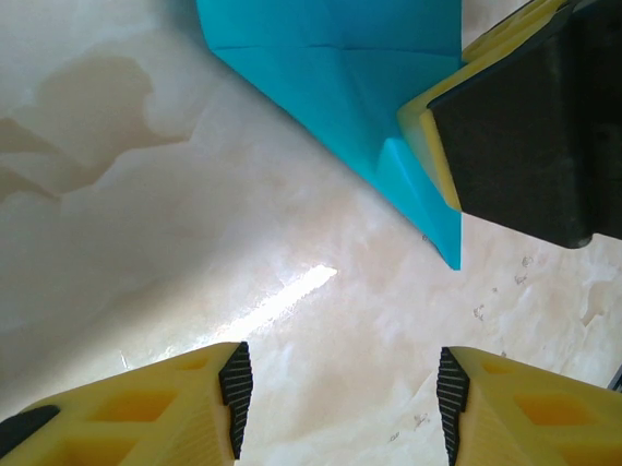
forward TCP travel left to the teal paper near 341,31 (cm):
8.3
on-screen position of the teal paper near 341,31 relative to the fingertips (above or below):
above
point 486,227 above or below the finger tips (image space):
above
